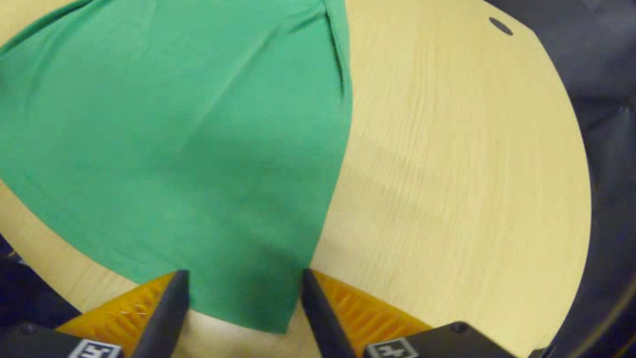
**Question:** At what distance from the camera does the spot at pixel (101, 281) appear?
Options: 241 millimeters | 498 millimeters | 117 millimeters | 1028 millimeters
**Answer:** 117 millimeters

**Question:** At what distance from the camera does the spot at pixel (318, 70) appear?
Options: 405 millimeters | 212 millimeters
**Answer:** 212 millimeters

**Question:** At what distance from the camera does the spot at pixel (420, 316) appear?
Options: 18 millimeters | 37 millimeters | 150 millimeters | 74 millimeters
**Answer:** 150 millimeters

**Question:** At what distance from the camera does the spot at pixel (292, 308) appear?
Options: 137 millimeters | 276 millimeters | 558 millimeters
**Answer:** 137 millimeters

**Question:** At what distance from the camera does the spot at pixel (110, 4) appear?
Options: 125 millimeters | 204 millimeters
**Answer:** 204 millimeters

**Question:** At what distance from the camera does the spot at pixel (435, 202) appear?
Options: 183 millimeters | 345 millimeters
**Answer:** 183 millimeters

